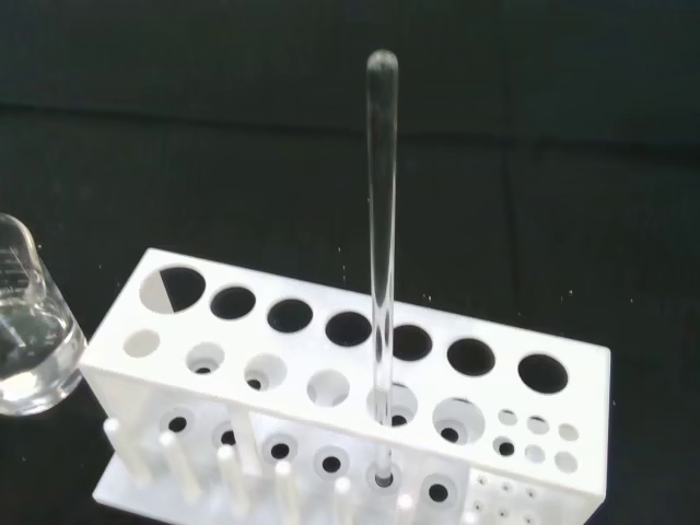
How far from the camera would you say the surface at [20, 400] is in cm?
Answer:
Around 36.4cm.
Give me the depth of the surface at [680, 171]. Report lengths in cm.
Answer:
Around 50.2cm.
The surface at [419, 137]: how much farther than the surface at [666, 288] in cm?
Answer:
Around 9.3cm.
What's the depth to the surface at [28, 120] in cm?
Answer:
Around 53.6cm.
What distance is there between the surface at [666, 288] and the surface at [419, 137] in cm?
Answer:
Around 21.0cm.
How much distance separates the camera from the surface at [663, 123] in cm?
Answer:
Around 53.7cm.
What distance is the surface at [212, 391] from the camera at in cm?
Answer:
Around 28.5cm.
